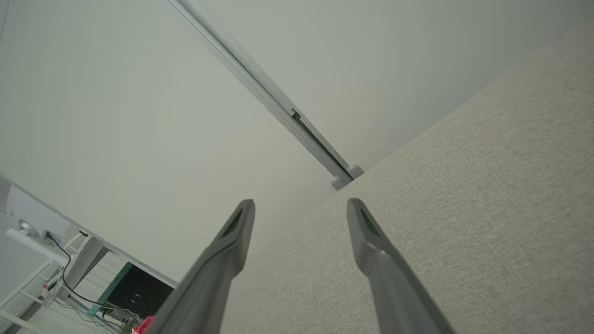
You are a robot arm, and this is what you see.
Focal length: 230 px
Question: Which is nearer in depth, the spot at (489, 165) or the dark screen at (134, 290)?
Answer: the spot at (489, 165)

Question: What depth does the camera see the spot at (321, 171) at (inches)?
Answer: approximately 30.5 in

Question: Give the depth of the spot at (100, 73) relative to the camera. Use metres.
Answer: approximately 0.681 m

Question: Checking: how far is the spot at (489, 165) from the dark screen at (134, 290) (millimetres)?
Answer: approximately 1947 mm

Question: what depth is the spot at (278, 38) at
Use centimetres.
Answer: approximately 60.3 cm

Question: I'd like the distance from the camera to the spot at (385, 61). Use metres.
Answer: approximately 0.600 m

